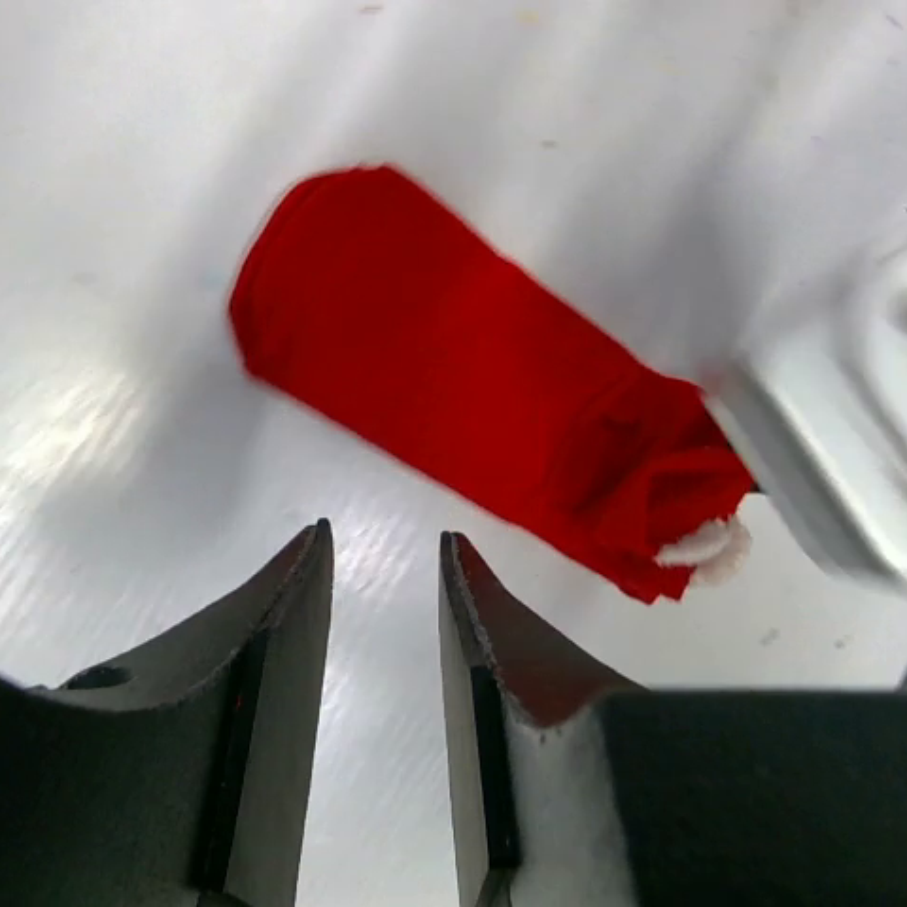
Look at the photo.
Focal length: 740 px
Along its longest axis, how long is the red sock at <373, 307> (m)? 0.18 m
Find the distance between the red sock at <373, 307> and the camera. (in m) 0.25 m
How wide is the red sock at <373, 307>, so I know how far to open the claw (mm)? 80 mm
